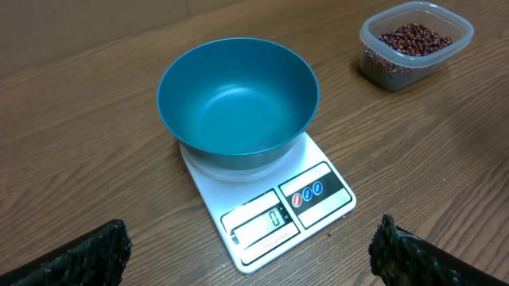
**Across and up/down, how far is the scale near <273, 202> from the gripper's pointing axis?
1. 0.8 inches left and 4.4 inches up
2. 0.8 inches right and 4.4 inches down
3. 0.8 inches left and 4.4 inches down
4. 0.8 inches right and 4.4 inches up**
2

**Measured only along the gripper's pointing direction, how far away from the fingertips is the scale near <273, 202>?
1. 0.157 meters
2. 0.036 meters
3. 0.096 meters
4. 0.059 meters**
1

